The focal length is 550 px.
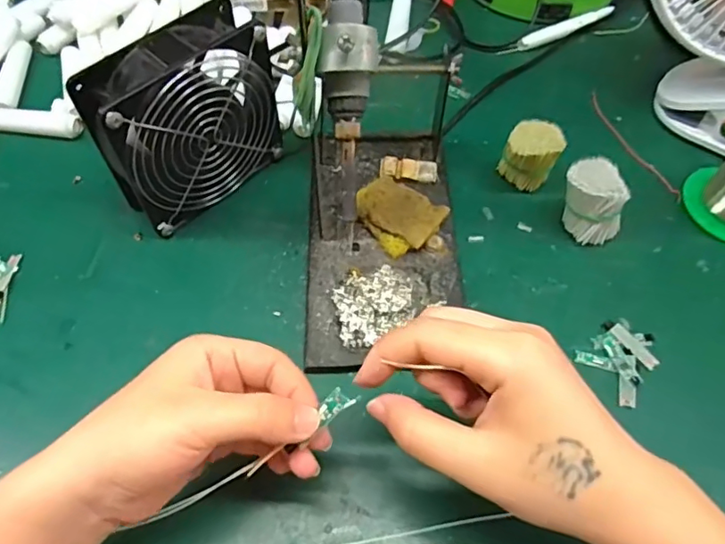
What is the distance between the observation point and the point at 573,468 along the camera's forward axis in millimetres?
211

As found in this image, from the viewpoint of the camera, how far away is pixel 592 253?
385 mm

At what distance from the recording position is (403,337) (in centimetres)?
23.7

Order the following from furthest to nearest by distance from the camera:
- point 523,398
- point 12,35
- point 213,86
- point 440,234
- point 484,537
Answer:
point 12,35 > point 440,234 > point 213,86 > point 484,537 > point 523,398

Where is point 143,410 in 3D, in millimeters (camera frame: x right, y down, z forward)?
(-95, 60, 231)

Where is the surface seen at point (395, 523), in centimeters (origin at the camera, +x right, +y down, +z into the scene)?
(1.7, 13.3, 29.1)

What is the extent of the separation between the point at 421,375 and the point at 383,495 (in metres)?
0.091

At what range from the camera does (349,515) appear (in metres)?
0.293

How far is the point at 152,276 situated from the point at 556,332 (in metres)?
0.274

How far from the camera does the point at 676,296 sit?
37.5cm

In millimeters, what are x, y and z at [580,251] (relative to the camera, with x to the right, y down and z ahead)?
(150, -14, 386)

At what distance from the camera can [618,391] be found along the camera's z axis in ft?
1.094

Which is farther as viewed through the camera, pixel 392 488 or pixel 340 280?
pixel 340 280

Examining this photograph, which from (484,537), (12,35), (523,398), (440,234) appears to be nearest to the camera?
(523,398)

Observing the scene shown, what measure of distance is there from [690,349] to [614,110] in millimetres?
214

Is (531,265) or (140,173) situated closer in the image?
(140,173)

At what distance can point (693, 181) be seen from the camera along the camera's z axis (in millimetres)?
418

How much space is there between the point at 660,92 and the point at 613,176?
0.511 feet

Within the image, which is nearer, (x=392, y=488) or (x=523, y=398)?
(x=523, y=398)

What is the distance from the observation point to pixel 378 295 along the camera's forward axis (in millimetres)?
348

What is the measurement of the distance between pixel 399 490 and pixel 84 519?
0.515 ft

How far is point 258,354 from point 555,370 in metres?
0.134

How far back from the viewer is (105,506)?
0.749 ft
